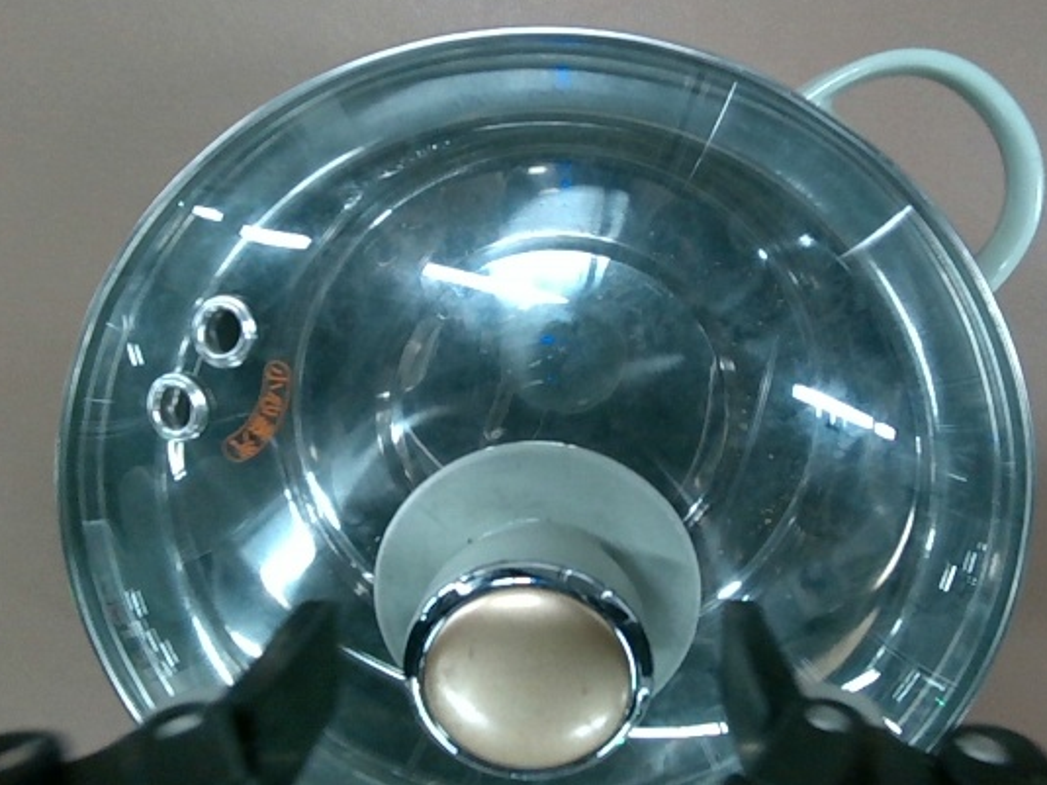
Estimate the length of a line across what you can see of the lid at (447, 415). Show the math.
Real span ≈ 20.8 cm
Endpoints: (65, 415), (1026, 415)
Span in the image = 1026 - 65 = 961 px
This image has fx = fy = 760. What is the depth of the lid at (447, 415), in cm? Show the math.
Distance = focal length * real span / span in the image = 760 * 20.8 / 961 = 16.4 cm
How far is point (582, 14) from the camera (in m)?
0.283
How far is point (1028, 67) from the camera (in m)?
0.288
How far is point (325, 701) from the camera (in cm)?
14.5
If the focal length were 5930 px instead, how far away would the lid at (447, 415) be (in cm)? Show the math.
Distance = focal length * real span / span in the image = 5930 * 20.8 / 961 = 128.3 cm
